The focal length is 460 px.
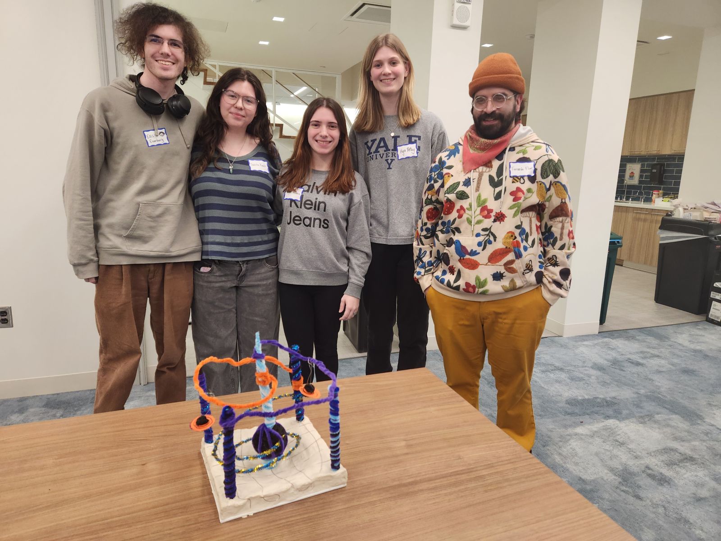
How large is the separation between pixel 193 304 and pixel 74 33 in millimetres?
1600

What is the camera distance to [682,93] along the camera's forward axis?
6465mm

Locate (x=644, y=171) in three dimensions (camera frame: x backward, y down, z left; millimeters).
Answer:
(-7445, -1603, -4618)

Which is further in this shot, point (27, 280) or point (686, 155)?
point (686, 155)

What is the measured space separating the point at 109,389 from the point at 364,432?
1216mm

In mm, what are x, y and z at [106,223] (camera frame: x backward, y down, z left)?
(-1685, -173, 935)

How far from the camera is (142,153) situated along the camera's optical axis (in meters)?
1.68

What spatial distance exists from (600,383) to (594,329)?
1.06 metres

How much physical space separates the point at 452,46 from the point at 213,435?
2790mm

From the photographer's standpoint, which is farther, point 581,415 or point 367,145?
point 581,415

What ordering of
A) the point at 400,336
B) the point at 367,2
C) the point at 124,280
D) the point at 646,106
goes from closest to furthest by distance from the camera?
1. the point at 124,280
2. the point at 400,336
3. the point at 367,2
4. the point at 646,106

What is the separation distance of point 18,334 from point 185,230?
57.9 inches

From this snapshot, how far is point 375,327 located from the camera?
2098 millimetres

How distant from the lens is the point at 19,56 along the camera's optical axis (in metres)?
2.24

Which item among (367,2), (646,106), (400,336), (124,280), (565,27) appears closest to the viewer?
(124,280)

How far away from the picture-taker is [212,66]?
7.86 meters

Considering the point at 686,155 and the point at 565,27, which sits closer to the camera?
the point at 565,27

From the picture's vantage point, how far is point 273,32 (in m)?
6.41

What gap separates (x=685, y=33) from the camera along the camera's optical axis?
5691 millimetres

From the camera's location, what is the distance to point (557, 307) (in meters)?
3.73

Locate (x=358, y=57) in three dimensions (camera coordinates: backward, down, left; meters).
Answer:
(-7.77, -3.61, 0.03)

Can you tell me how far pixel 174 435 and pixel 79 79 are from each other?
2139 mm

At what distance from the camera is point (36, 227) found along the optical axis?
2404mm
